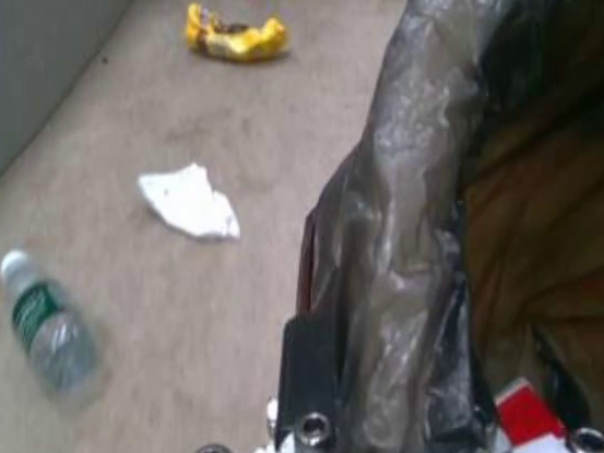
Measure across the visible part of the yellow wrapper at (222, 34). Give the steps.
Real span ≈ 17.8 cm
Edge pixels: (185, 27), (287, 46)
Span in the image = sqrt((287 - 185)^2 + (46 - 27)^2) = 104 px
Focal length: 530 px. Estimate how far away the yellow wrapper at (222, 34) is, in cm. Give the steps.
Distance from the camera = focal length * real span / span in the image = 530 * 17.8 / 104 = 90.7 cm
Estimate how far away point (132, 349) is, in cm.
52.9
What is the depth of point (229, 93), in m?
0.851
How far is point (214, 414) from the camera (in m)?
0.493
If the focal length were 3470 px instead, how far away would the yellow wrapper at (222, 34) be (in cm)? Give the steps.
Distance from the camera = focal length * real span / span in the image = 3470 * 17.8 / 104 = 593.9 cm
